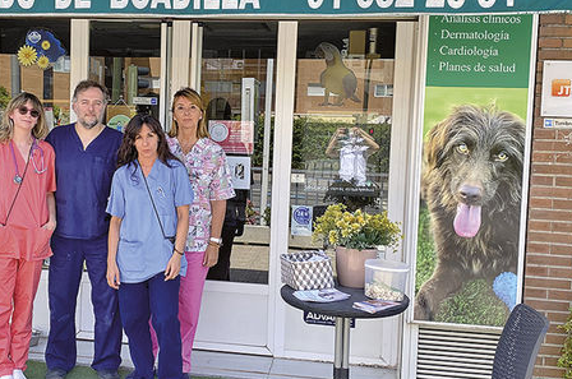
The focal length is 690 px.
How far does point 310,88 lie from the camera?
5152 mm

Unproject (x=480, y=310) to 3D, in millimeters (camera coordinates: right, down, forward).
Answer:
(1243, 777, 4583)

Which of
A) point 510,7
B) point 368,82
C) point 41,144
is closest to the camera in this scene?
point 510,7

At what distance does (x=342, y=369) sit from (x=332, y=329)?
138 cm

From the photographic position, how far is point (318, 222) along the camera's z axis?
407cm

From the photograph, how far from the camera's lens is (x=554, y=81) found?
444 cm

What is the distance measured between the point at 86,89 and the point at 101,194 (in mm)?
674

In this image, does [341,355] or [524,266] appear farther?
[524,266]

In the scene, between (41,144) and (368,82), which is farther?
(368,82)

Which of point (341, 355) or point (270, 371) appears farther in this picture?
point (270, 371)

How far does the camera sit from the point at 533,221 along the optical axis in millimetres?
4542

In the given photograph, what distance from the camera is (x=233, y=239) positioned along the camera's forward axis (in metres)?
5.27

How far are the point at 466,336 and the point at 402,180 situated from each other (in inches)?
45.6

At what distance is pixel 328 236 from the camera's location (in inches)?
157

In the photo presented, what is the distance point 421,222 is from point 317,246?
938mm

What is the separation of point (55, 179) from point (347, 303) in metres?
2.06

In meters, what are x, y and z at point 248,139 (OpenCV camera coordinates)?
(-0.29, -0.38, 5.23)

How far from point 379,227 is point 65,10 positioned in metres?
2.19

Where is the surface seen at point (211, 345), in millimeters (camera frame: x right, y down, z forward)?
(-579, 1202, 5332)

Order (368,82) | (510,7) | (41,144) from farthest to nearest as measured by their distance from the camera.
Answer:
(368,82), (41,144), (510,7)

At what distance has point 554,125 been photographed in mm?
4471

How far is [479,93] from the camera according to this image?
449 cm

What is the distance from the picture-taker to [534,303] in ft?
15.1
